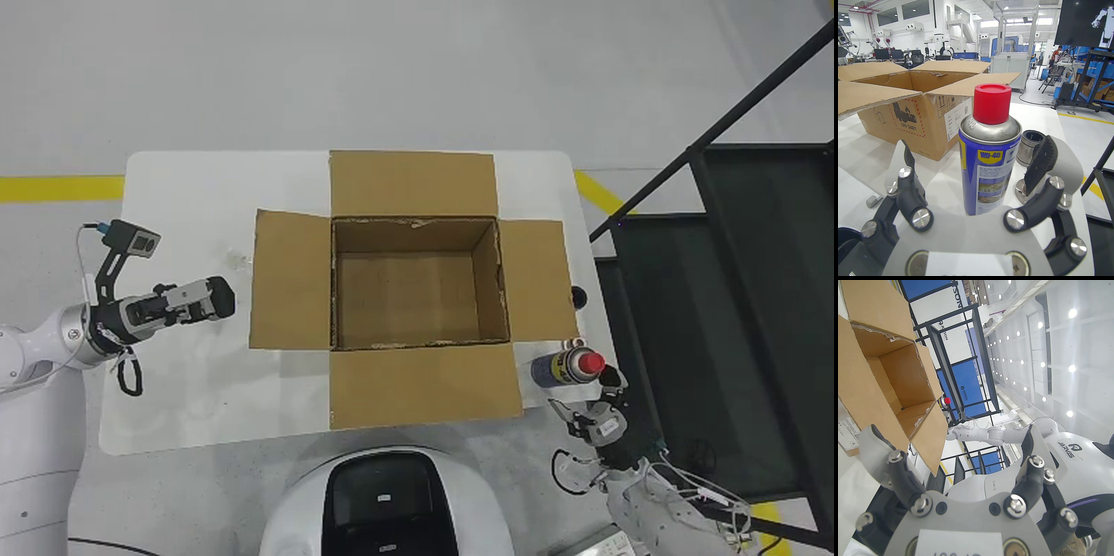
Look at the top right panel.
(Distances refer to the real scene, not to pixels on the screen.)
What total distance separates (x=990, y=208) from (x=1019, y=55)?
3597 mm

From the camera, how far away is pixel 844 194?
78.3 centimetres

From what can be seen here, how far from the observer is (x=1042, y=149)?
9.4 centimetres

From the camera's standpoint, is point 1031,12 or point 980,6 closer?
point 1031,12

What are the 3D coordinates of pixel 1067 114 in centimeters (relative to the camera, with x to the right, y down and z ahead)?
(160.9, -42.1, 215.3)

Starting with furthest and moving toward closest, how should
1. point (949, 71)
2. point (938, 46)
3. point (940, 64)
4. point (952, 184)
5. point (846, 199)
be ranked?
point (938, 46) > point (846, 199) > point (940, 64) > point (949, 71) > point (952, 184)

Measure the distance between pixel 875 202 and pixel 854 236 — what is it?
1.195 feet

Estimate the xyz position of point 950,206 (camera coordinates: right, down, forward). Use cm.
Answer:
(-4.5, 11.8, 21.7)

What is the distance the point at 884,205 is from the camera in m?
0.074

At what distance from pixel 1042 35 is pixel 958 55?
3.484 meters

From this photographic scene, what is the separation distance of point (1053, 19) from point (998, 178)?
651.6 centimetres

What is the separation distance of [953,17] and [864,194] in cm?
637.4

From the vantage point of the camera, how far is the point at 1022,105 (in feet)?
1.955

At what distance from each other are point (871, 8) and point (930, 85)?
791.8cm

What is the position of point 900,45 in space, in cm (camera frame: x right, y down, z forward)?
(-335.4, -407.1, 505.7)

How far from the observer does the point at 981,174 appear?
0.127 meters

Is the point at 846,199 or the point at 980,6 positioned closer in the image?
the point at 846,199

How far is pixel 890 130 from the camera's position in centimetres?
31.5

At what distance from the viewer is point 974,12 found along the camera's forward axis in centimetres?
448.8

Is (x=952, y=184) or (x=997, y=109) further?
(x=952, y=184)

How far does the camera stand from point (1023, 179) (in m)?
0.254

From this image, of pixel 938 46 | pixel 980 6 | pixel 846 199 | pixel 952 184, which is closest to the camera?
pixel 952 184

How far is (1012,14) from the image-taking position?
2.930 metres
